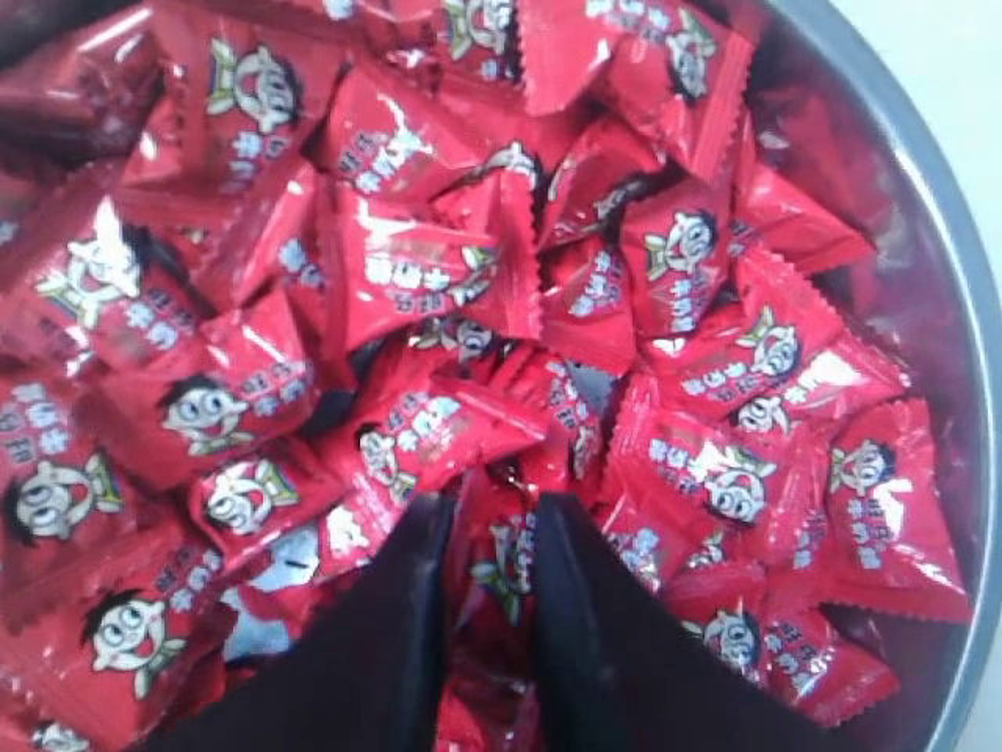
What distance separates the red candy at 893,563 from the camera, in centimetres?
16.0 centimetres.

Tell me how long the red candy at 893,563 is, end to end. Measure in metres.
0.042 metres.

